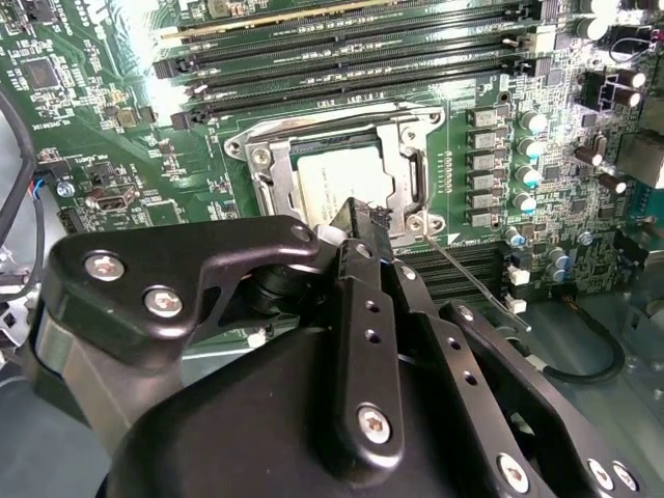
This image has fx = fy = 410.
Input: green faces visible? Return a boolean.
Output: False
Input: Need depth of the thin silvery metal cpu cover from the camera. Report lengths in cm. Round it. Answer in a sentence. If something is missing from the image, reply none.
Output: The camera depth at the thin silvery metal cpu cover is 20cm.
